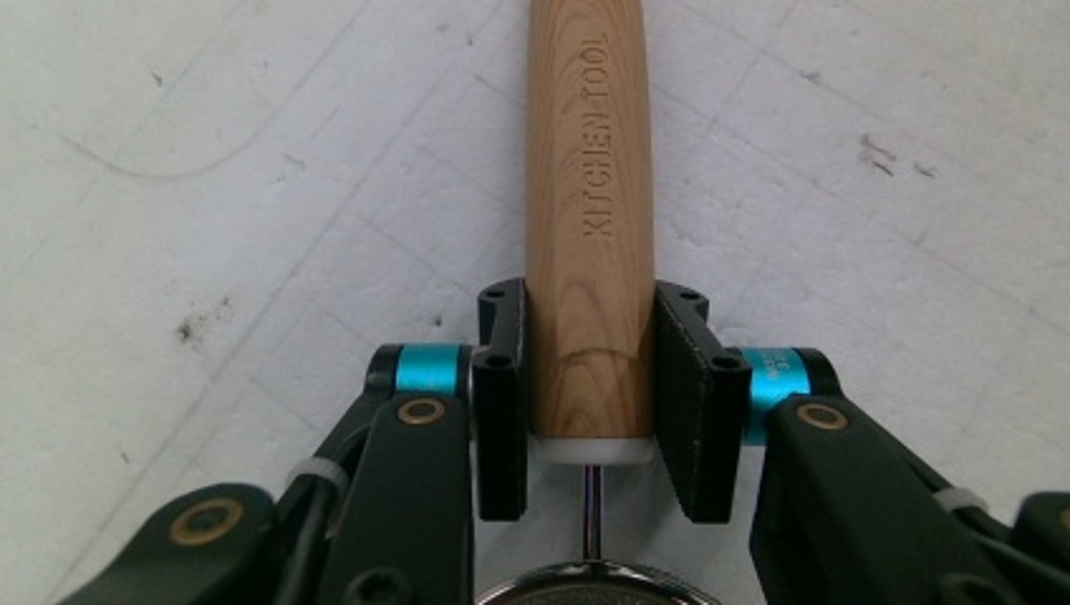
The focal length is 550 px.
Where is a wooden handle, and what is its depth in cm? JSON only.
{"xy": [589, 270], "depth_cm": 8.2}
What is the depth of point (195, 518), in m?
0.055
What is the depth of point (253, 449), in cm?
11.0
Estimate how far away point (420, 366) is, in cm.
7.8
